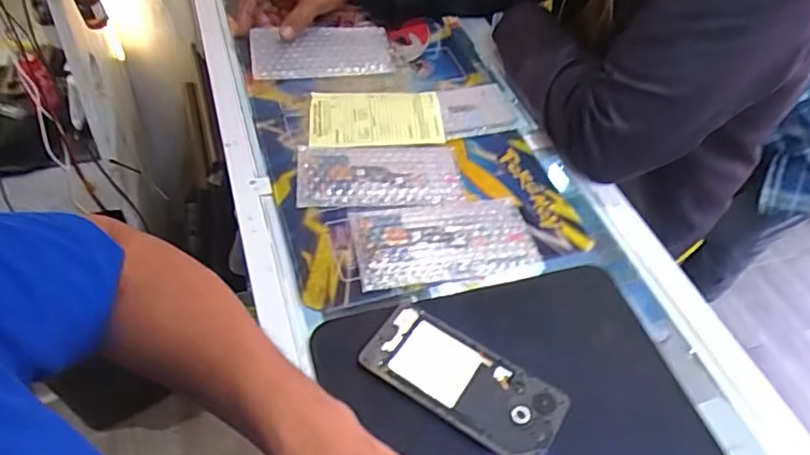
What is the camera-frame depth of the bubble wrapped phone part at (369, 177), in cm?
61.2
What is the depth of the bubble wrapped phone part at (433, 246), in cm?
56.9
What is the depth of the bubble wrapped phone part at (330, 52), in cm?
72.9
